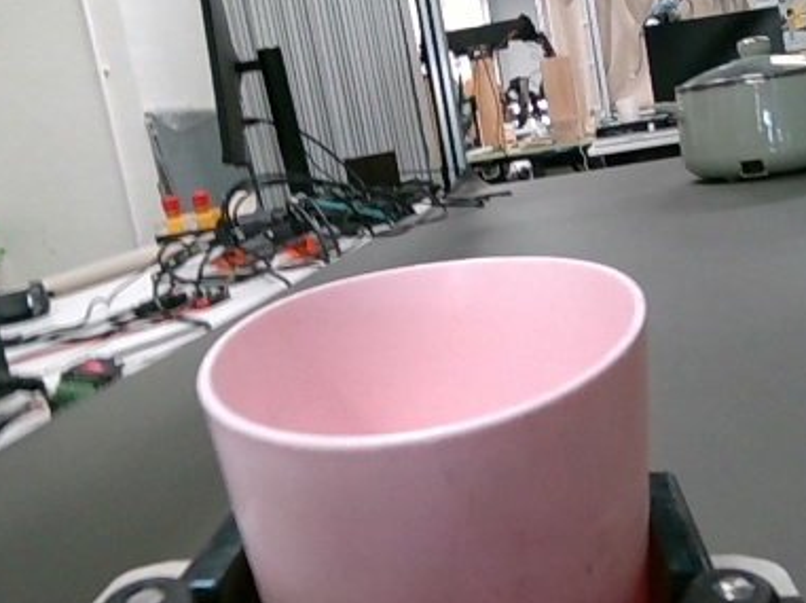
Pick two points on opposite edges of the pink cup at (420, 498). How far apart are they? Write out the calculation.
Physical size ≈ 5.8 cm
Edge pixels: (231, 498), (646, 498)
Size in the image = 646 - 231 = 415 px
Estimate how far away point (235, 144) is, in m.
1.355
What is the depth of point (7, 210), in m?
2.610
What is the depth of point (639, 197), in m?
1.157
